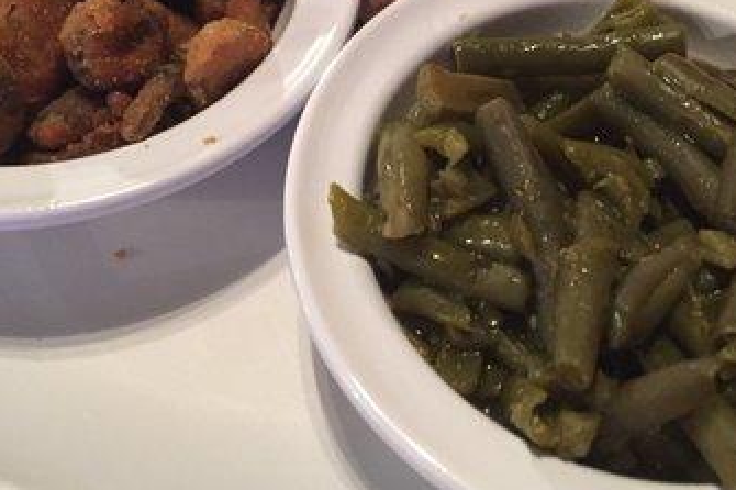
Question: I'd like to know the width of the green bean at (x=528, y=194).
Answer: 0.8 cm

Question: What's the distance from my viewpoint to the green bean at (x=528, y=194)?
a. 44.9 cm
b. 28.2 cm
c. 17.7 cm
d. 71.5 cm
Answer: b.

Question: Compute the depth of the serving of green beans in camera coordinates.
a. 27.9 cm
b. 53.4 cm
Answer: a.

